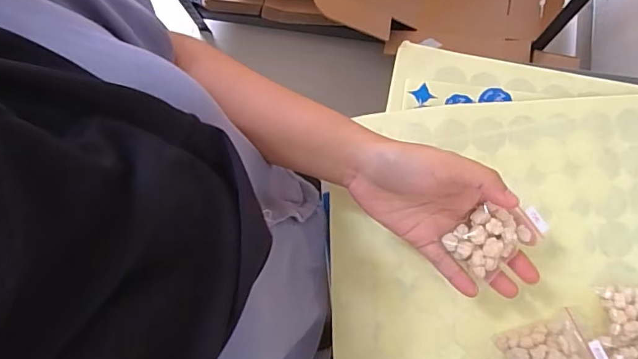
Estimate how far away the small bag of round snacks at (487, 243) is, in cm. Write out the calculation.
Opposite edges: (463, 269), (534, 210)
Actual size ≈ 6.3 cm
Size in pixels = √((534 - 463)² + (269 - 210)²) = 92 px
Focal length ≈ 480 px
Depth = focal length · actual size / size in pixels = 480 · 6.3 / 92 = 32.9 cm
